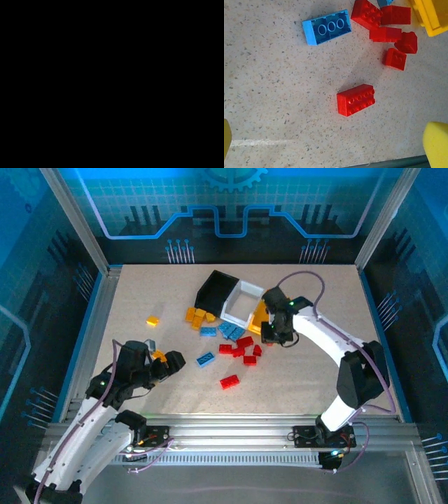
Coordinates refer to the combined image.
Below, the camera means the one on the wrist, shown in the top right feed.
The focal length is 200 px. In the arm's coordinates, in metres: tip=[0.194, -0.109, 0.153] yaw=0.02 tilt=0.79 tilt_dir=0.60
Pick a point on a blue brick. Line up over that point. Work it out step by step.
Blue brick: pixel (326, 28)
Spot straight below the gripper: (238, 84)
Gap right in the image ≈ 0.103 m
Gap up in the image ≈ 0.062 m
Image right, in the arm's axes = (cos(yaw), sin(yaw)) = (cos(0.02), sin(0.02)) = (1.000, 0.020)
Image up, in the arm's axes = (-sin(yaw), cos(yaw)) = (-0.020, 1.000)
Move = gap right * image right + gap up * image up = 0.103 * (1.000, 0.020) + 0.062 * (-0.020, 1.000) = (0.102, 0.064) m
Goal = tip + move = (0.194, -0.109) + (0.102, 0.064) = (0.296, -0.045) m
Distance to move = sqrt(0.102^2 + 0.064^2) = 0.120 m
Lined up before the move (within 0.02 m)? 0.120 >= 0.02, so no
